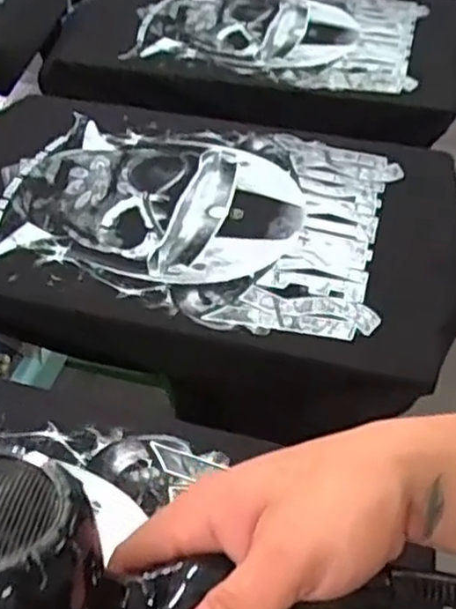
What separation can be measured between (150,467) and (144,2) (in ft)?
3.117

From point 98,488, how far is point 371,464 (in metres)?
0.330

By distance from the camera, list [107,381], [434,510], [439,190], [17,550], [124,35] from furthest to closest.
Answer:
1. [124,35]
2. [107,381]
3. [439,190]
4. [434,510]
5. [17,550]

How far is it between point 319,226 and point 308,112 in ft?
1.038

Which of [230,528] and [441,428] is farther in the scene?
[441,428]

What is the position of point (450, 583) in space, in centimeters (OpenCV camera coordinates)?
(10.2, 12.8, 32.3)

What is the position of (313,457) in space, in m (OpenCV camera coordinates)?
(0.036, 0.065, 0.295)

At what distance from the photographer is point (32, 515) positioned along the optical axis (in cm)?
23.7

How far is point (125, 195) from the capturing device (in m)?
0.842

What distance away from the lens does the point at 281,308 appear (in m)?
0.715

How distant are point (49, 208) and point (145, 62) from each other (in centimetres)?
38.4

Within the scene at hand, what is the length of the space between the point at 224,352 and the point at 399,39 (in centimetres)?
72.3

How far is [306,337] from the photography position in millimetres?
688

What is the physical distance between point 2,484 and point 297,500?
0.113m

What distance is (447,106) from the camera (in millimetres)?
1033

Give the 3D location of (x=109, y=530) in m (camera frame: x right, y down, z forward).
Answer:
(-0.093, 0.177, 0.541)

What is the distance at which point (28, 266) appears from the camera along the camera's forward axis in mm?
754

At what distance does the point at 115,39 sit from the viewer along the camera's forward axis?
1141 mm

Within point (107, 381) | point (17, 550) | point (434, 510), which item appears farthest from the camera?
point (107, 381)

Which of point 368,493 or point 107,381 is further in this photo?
point 107,381

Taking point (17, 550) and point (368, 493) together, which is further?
point (368, 493)

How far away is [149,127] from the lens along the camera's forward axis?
971 millimetres

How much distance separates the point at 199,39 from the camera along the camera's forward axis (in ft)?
3.773
